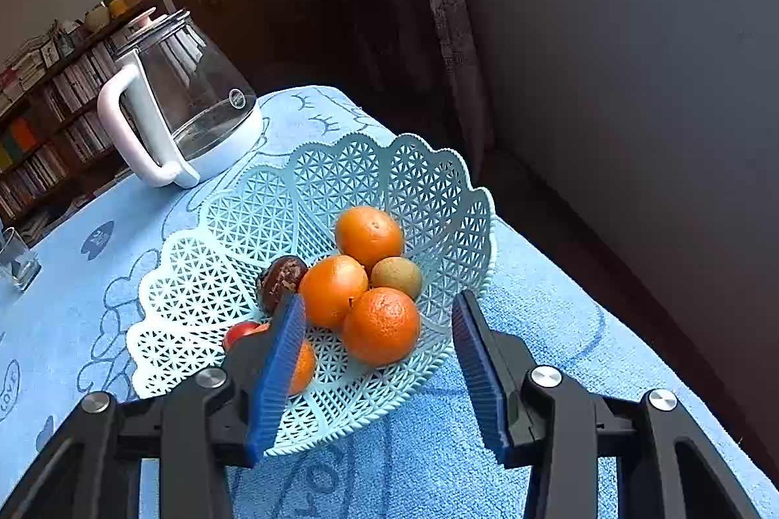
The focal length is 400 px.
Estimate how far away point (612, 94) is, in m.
0.64
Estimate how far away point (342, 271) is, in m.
0.21
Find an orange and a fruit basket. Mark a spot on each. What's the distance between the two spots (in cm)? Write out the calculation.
Orange: pixel (380, 328), depth ≈ 17.7 cm
Fruit basket: pixel (275, 213), depth ≈ 29.0 cm
Difference across the image ≈ 9.0 cm
Depth difference = 29.0 - 17.7 = 11.3 cm
Distance = √(difference across the image² + depth difference²) = √(9.0² + 11.3²) = 14.4 cm
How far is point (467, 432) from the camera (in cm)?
14.9
